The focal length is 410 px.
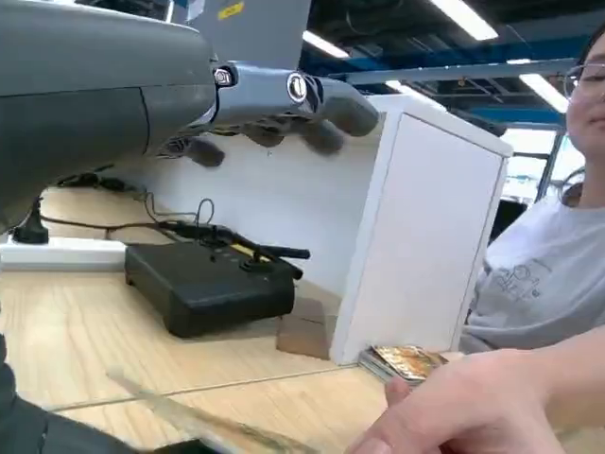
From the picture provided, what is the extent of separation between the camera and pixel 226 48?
0.589 m

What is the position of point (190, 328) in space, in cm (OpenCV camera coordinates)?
(-9.5, 8.5, 33.8)

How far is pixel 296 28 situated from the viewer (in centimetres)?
47.1

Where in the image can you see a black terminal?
(212, 285)

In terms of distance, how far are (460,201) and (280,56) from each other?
26.4 cm

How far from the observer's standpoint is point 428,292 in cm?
41.2

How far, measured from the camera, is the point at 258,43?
52.6 cm

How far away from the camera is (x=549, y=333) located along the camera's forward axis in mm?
524

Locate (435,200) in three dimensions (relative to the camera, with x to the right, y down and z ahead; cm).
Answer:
(11.9, -2.4, 38.5)

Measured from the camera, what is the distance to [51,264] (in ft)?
1.423

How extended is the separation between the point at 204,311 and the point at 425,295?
21.3 centimetres

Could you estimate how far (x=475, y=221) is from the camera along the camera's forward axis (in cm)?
42.9

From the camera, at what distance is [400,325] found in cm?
39.8

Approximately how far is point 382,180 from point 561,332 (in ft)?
1.123
